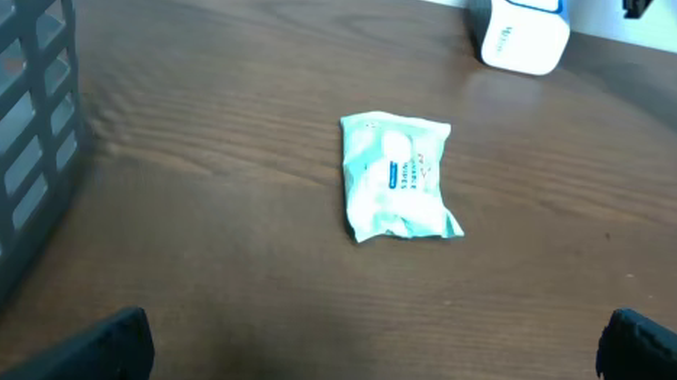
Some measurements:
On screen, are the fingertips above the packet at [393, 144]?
No.
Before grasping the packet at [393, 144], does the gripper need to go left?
No.
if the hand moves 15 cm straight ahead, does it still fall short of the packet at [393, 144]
Yes.
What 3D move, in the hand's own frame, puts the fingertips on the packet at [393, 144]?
1.4 cm right, 5.3 cm down and 22.2 cm forward.
